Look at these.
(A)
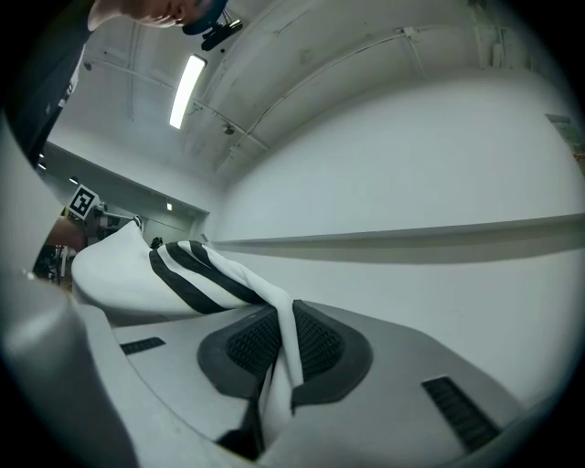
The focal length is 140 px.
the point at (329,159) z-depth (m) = 1.09
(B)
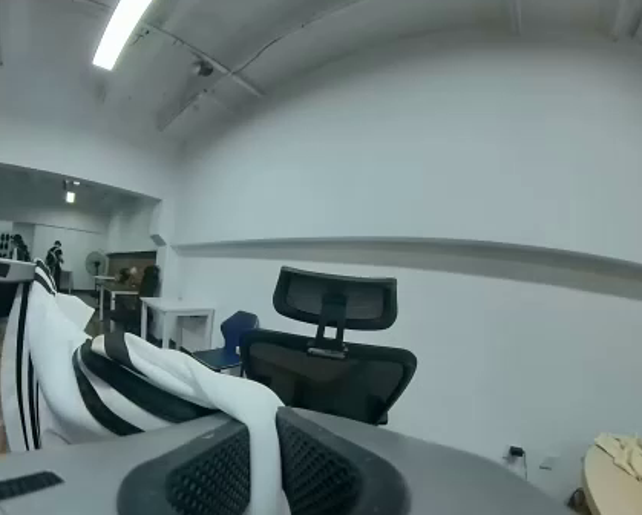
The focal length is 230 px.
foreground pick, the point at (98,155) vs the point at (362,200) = point at (362,200)
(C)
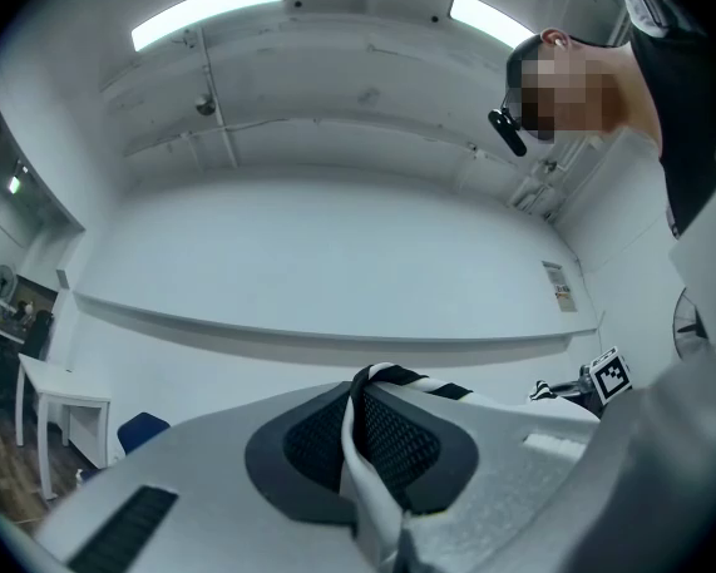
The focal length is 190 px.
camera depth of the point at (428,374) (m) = 1.04
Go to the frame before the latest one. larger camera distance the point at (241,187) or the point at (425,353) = point at (241,187)
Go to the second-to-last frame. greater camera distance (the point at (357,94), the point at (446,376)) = point at (357,94)
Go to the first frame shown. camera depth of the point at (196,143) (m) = 2.24
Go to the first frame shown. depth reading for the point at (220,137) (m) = 2.10
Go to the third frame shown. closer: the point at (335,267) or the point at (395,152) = point at (335,267)
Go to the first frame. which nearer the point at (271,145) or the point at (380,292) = point at (380,292)
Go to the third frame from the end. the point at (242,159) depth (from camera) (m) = 2.44
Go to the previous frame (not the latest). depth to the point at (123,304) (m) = 2.79
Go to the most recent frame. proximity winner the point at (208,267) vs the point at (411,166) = point at (208,267)
